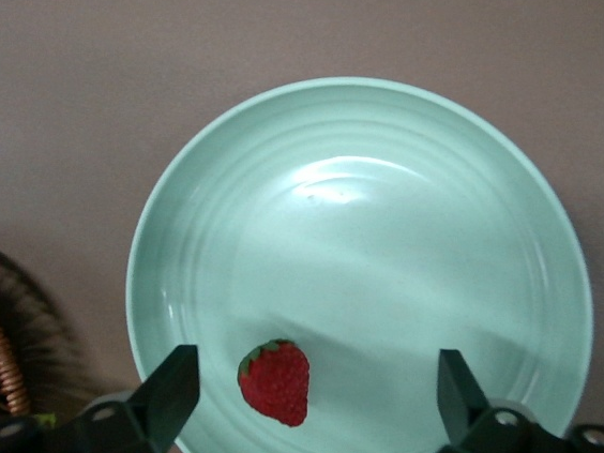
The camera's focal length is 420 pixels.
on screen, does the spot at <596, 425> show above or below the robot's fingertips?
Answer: below
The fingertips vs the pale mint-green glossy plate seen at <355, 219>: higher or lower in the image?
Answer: lower
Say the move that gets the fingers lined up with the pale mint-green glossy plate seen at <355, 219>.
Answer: right 15 millimetres, then up 58 millimetres
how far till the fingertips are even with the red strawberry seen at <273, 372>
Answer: 19 millimetres
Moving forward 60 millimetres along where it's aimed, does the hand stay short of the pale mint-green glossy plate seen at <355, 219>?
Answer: nope
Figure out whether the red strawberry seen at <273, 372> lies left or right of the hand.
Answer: left
